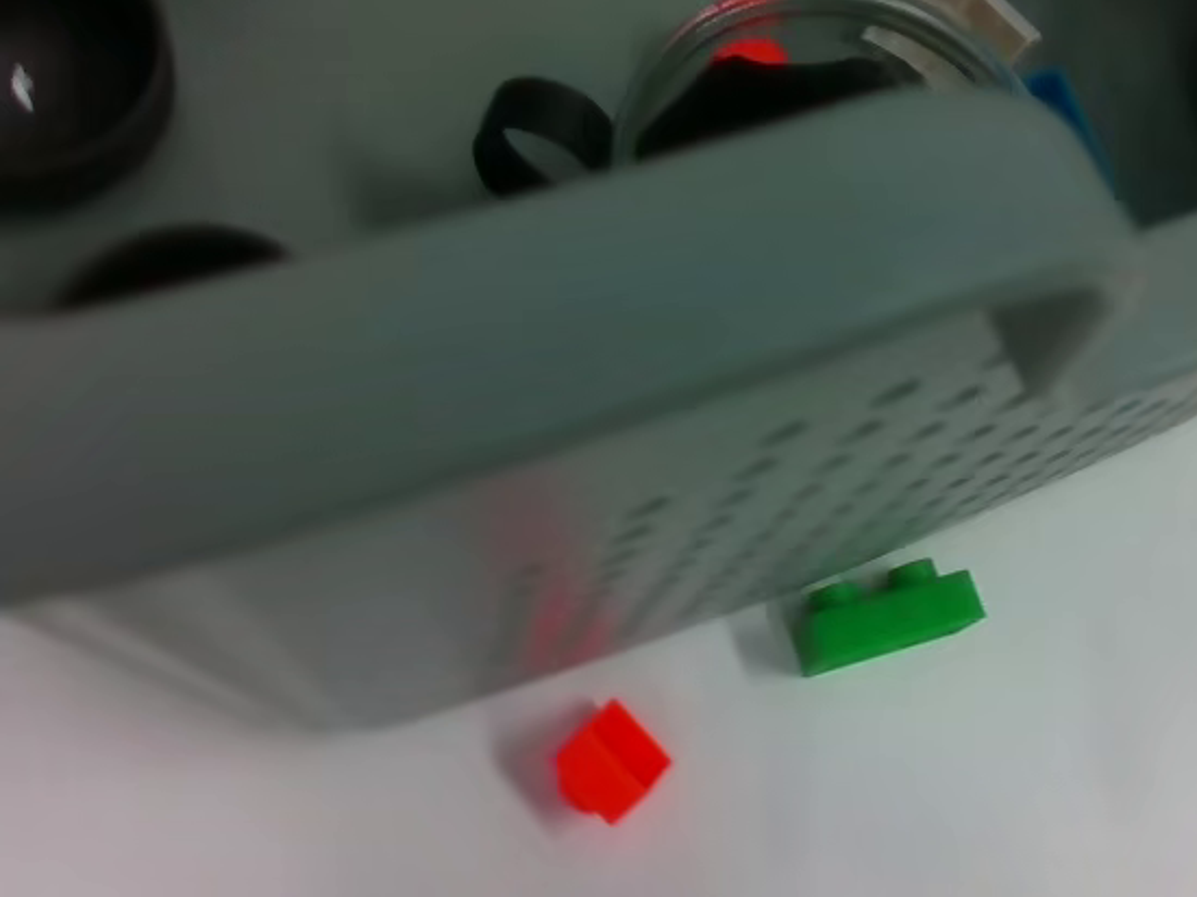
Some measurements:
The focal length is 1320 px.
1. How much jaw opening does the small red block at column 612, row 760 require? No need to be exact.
2cm
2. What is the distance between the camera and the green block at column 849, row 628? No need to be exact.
24cm
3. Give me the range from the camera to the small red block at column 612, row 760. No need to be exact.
22cm
